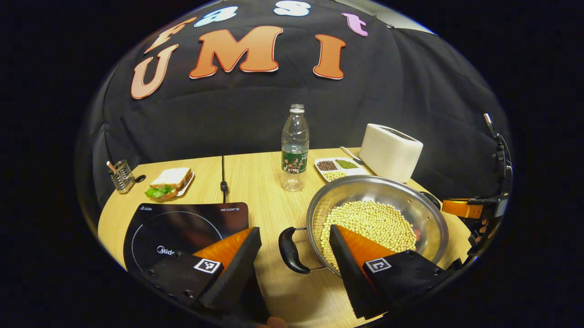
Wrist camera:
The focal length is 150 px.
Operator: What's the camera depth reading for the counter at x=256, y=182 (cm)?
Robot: From where the picture was taken, the counter at x=256, y=182 is about 36.9 cm away.
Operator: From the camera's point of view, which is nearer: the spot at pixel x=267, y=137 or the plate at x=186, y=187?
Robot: Checking the spot at pixel x=267, y=137 against the plate at x=186, y=187, the one with less depth is the plate at x=186, y=187.
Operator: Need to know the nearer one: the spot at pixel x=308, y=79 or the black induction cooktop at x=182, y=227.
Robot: Looking at the spot at pixel x=308, y=79 and the black induction cooktop at x=182, y=227, what sits nearer the lens is the black induction cooktop at x=182, y=227.
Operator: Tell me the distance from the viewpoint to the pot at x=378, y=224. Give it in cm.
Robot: Seen from the camera, the pot at x=378, y=224 lies at a depth of 23.0 cm.
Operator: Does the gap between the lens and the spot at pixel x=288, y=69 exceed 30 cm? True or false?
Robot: True.
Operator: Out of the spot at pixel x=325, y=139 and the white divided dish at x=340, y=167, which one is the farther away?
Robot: Between the white divided dish at x=340, y=167 and the spot at pixel x=325, y=139, the one that lies farther from the camera is the spot at pixel x=325, y=139.
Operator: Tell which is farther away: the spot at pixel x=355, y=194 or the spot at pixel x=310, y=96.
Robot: Given the spot at pixel x=355, y=194 and the spot at pixel x=310, y=96, the farther one from the lens is the spot at pixel x=310, y=96.
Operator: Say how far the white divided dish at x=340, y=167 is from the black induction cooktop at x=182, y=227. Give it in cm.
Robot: The segment joining the white divided dish at x=340, y=167 and the black induction cooktop at x=182, y=227 has a length of 44.6 cm.
